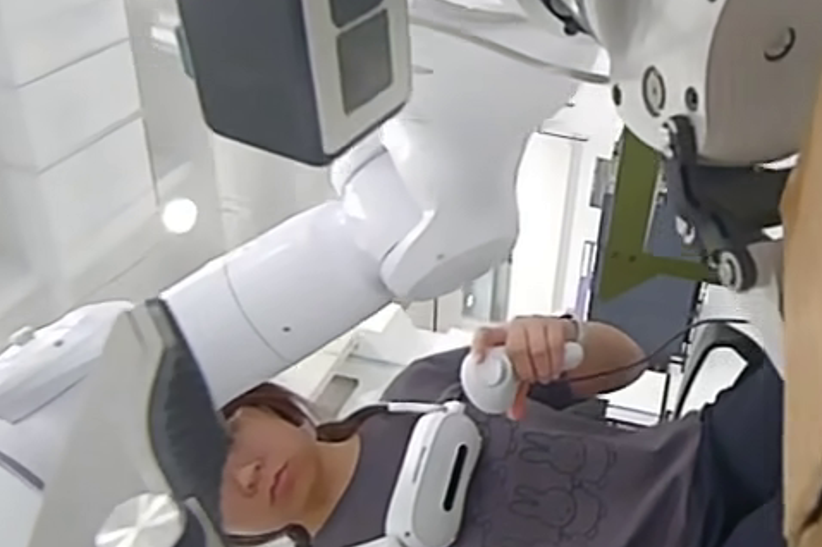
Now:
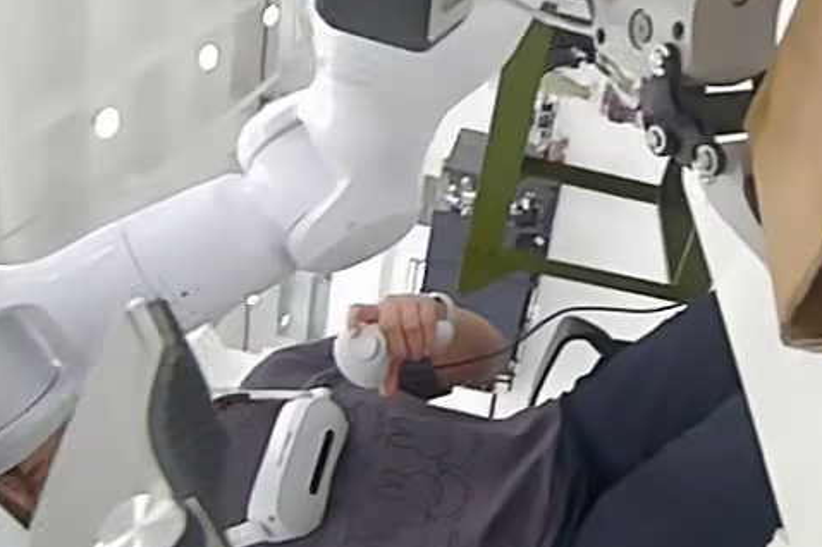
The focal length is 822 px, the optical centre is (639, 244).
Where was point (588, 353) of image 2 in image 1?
[734, 362]
